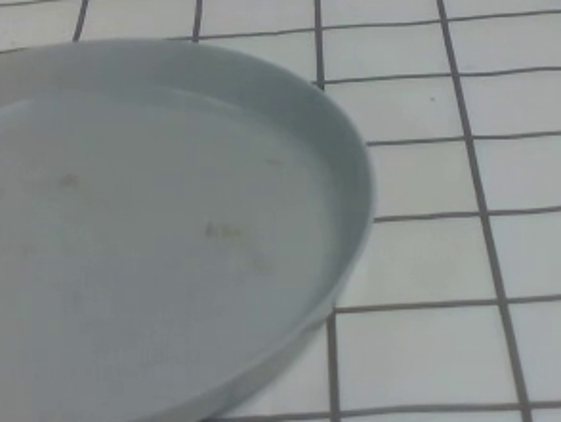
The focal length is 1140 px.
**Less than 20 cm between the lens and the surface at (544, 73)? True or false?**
false

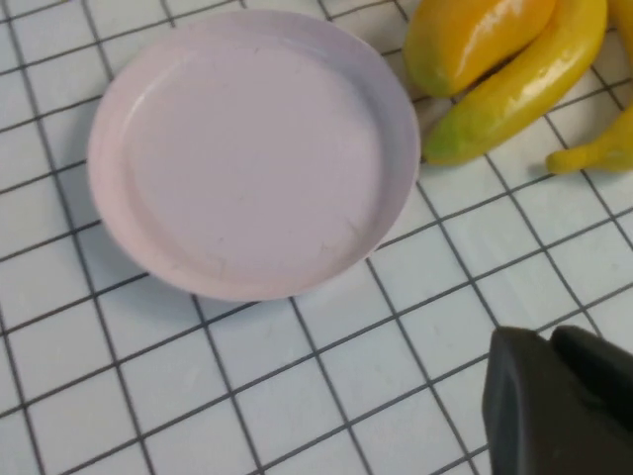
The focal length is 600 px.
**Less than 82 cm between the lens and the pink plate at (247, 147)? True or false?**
true

